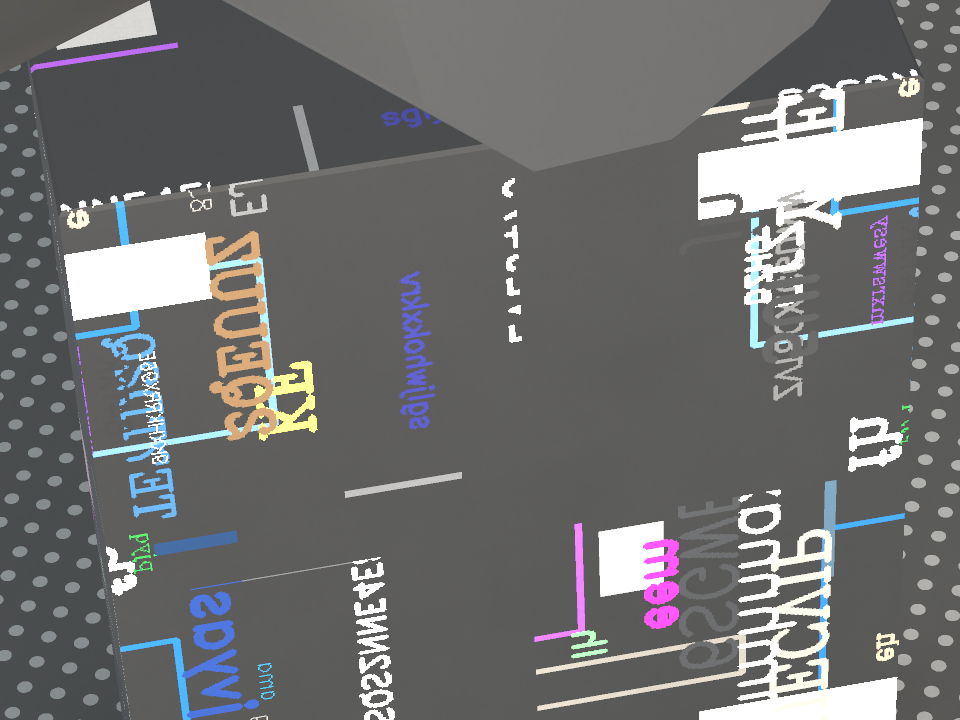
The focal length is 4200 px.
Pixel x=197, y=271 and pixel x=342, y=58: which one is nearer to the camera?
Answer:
Pretty sure it's pixel x=342, y=58.
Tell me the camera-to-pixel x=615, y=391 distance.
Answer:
Somewhere near 82.2 cm.
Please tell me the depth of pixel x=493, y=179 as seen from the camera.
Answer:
I'd estimate 77.8 cm.
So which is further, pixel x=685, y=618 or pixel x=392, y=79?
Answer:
Pixel x=685, y=618, it's more distant.
